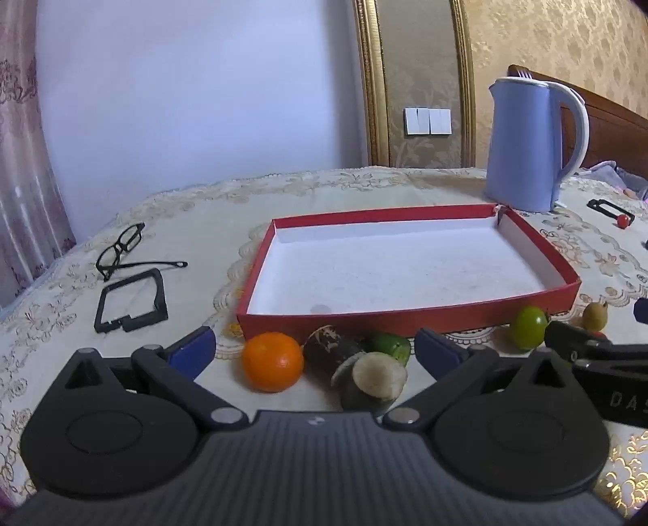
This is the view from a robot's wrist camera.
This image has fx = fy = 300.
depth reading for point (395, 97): 87.0 centimeters
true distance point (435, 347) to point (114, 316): 30.8 centimeters
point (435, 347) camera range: 11.1 centimeters
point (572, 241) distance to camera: 26.6 centimeters
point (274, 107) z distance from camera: 95.2 centimeters
